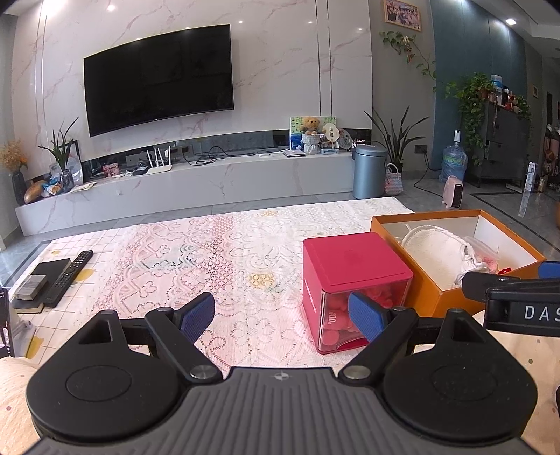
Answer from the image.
1. Identify whichever of the spot at (x=387, y=248) and the spot at (x=353, y=30) lies farther from the camera. Answer in JSON.
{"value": "spot at (x=353, y=30)"}
2. What depth would a depth sensor at the camera report for the spot at (x=165, y=217) (feet)? Answer in JSON.
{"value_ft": 5.7}
3. Where along the depth axis is the spot at (x=290, y=56), counting from the camera (feet)? Answer in JSON.
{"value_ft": 5.5}
4. Please verify whether the lens is less than 2.2 ft from the spot at (x=92, y=113). Answer in JSON.
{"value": false}
